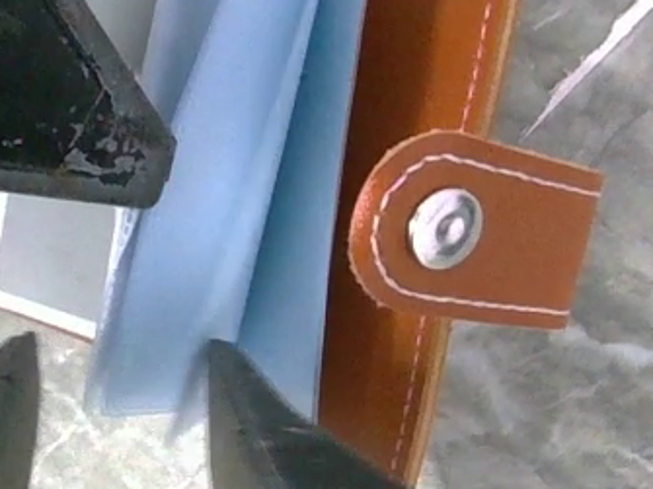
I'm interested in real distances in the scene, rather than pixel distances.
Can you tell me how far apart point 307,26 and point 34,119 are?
48 millimetres

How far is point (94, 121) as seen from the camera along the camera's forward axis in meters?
0.12

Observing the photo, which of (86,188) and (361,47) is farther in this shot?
(361,47)

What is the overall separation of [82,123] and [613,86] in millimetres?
95

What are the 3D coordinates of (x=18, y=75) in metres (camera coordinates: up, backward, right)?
(0.024, -0.115, -0.044)

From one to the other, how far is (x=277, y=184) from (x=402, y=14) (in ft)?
0.11

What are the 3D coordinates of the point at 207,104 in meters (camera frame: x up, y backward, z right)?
(0.023, -0.137, -0.020)

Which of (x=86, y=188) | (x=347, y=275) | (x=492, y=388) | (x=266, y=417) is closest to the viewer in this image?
(x=266, y=417)

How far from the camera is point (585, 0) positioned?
16.5 cm

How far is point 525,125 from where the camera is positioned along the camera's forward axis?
6.67 inches

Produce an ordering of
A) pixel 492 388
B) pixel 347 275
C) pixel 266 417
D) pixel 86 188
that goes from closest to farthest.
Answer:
1. pixel 266 417
2. pixel 86 188
3. pixel 347 275
4. pixel 492 388

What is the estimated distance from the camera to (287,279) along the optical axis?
14.7 cm

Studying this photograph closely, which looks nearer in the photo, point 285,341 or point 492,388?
point 285,341

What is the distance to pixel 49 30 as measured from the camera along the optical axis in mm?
115

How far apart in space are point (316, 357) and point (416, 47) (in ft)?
0.17

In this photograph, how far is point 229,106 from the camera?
0.14 metres

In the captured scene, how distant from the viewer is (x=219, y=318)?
0.491ft

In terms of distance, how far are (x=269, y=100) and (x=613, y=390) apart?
0.260 ft

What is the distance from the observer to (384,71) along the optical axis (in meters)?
0.15

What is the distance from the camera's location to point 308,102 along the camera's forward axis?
0.14 meters

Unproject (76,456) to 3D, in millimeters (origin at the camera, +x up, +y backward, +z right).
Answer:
(-58, -220, -67)

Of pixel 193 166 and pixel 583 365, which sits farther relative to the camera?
pixel 583 365

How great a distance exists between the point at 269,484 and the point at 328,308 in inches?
2.64
